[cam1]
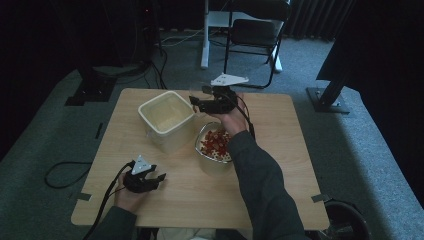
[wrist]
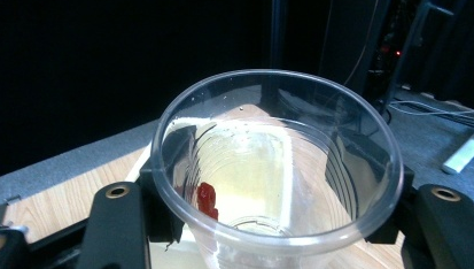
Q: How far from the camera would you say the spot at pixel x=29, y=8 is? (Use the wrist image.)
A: The depth is 88.2 cm.
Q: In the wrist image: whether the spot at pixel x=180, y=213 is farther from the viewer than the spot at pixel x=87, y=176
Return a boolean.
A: False
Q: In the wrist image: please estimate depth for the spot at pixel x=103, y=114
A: The depth is 123.0 cm.
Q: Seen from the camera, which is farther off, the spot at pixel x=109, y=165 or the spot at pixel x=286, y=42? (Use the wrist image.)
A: I'd go with the spot at pixel x=286, y=42.
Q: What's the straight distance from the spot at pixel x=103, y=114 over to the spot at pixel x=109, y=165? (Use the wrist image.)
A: roughly 87.9 cm
